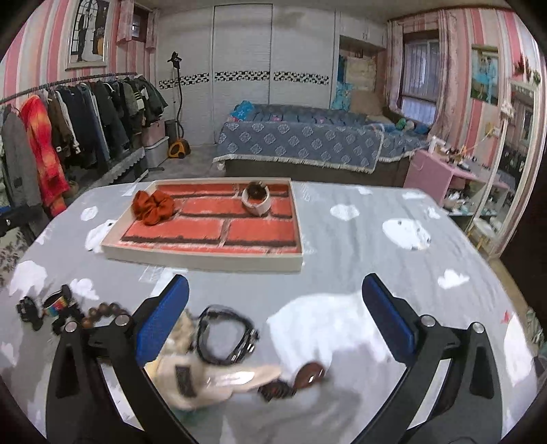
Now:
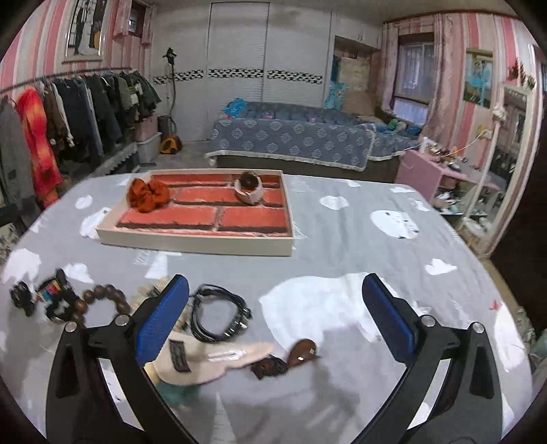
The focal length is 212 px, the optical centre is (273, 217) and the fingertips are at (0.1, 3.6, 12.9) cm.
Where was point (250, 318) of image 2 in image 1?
[257, 340]
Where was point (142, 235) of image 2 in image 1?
[147, 251]
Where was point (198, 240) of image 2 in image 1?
[204, 256]
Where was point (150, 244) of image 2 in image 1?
[156, 259]
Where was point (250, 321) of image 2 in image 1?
[257, 343]
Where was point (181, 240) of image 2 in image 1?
[187, 256]
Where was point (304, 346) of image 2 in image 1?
[311, 369]
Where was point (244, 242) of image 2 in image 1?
[252, 258]
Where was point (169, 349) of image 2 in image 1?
[174, 375]
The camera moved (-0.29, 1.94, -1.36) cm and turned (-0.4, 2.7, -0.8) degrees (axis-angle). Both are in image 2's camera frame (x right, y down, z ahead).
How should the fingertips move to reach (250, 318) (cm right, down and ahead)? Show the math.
Match in image 1: (257, 340)
Lens distortion: too large to triangulate
Estimated depth ≈ 21.8 cm
Right of the camera ≈ -2.6 cm
Down from the camera ≈ 11.4 cm
Offset = (right, down, depth) - fingertips = (-2.6, 11.4, 21.8) - (0.1, 3.6, 12.9) = (-2.7, 7.8, 8.9) cm
Between the fingers? no
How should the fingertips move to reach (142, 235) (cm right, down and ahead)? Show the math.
Match in image 1: (147, 251)
Lens distortion: too large to triangulate
Estimated depth ≈ 27.4 cm
Right of the camera ≈ -19.6 cm
Down from the camera ≈ 2.7 cm
Offset = (right, down, depth) - fingertips = (-19.6, 2.7, 27.4) - (0.1, 3.6, 12.9) = (-19.7, -0.9, 14.5) cm
Between the fingers? no
